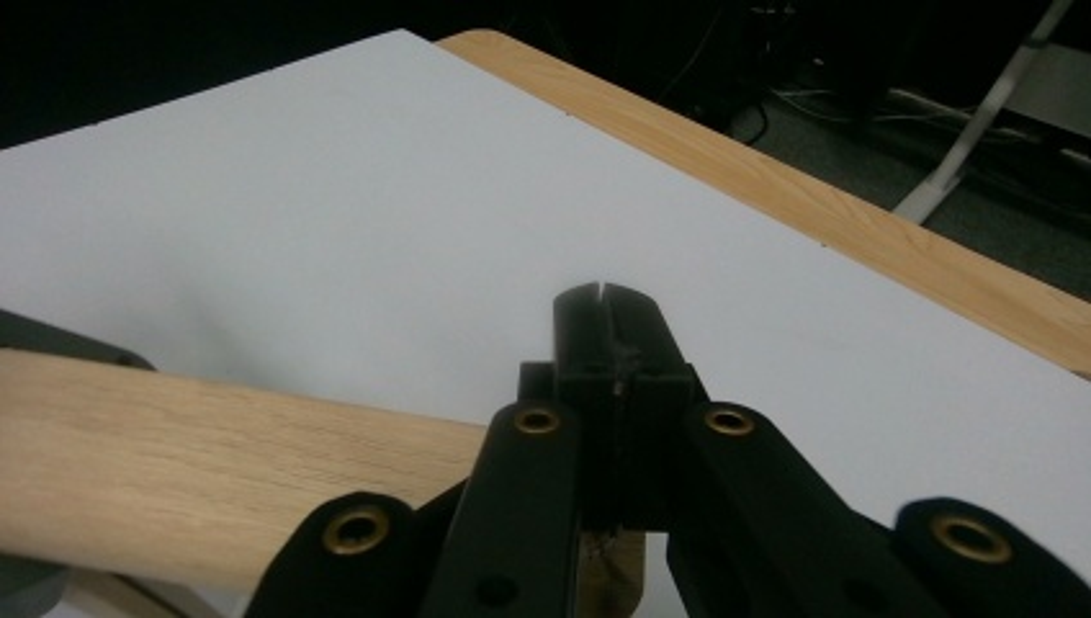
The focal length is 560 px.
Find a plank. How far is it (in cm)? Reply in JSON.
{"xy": [194, 451], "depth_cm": 9.6}
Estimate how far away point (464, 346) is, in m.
0.260
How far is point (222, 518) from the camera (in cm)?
8.0
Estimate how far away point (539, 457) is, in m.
0.064
